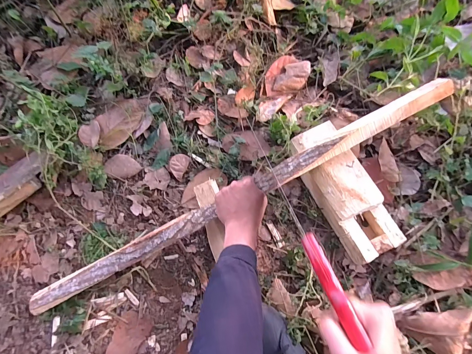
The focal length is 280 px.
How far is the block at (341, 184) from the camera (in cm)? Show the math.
Edge pixels: (306, 130), (383, 252)
Actual size ≈ 28.0 cm
Apparent size = √((383 − 306)² + (252 − 130)²) = 144 px
Depth = focal length × actual size ÷ apparent size = 280 × 28.0 ÷ 144 = 54.4 cm
